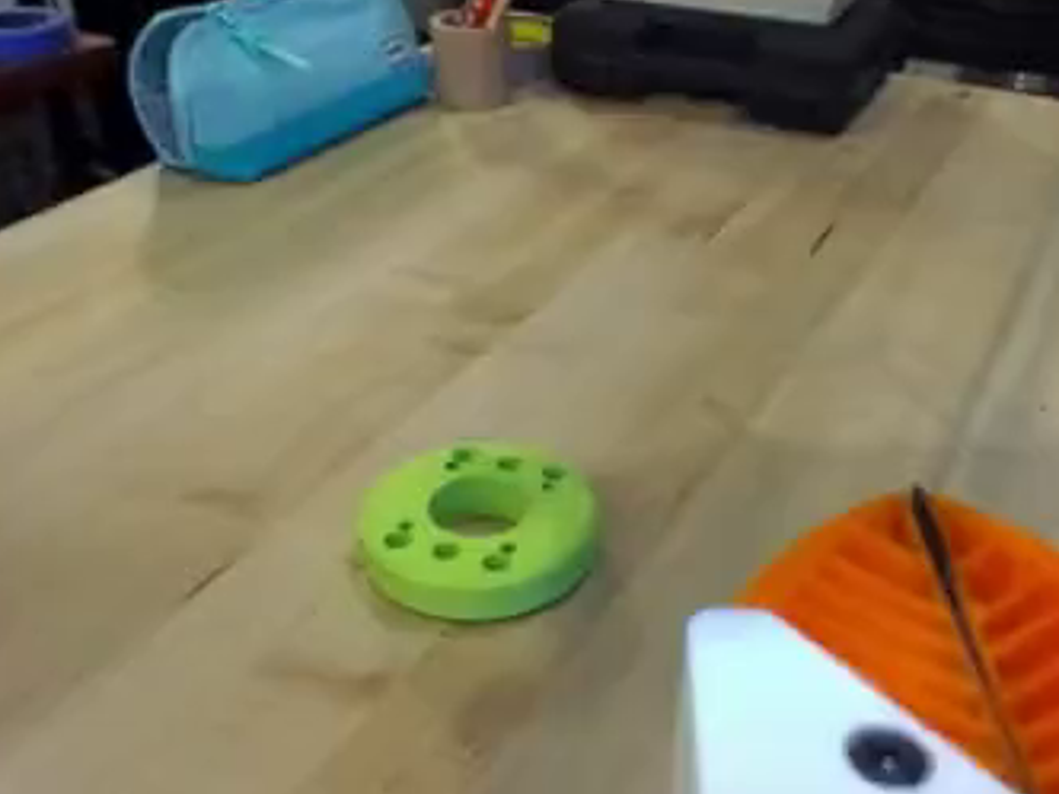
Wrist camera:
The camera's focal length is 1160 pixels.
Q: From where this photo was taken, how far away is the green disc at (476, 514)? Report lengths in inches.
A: 17.6
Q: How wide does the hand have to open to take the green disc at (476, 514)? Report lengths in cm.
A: 8.6
